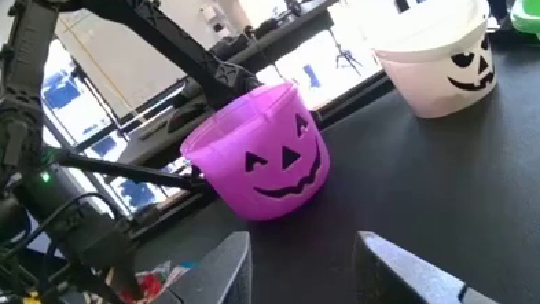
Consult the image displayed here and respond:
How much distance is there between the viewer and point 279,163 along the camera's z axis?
1.713 feet

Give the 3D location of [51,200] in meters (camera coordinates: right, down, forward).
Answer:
(-0.247, 0.054, 0.495)

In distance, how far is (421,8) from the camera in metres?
0.609

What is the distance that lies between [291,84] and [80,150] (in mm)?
3345

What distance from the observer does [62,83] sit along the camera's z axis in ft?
11.296

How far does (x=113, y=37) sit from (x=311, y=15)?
89.85 inches

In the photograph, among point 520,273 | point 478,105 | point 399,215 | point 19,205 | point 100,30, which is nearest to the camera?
point 520,273

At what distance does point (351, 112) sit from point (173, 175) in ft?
1.067

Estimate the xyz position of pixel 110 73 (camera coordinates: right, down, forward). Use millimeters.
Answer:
(-1133, -553, 3169)

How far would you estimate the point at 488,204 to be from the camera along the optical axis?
1.242 feet

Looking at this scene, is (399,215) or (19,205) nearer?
(399,215)

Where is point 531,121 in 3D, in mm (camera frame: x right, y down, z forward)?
(262, -30, 451)

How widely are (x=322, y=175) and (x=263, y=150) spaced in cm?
9.5

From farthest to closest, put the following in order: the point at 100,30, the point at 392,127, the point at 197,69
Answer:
1. the point at 100,30
2. the point at 197,69
3. the point at 392,127

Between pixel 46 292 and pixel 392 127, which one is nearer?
pixel 46 292

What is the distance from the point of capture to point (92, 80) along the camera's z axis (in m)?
3.166

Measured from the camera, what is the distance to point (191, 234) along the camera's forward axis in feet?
2.266

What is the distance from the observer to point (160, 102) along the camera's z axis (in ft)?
10.832

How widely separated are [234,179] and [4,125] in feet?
0.838

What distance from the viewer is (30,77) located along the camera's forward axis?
515 mm

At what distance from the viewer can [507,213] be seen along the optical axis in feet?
1.166

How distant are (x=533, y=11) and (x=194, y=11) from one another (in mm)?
2851
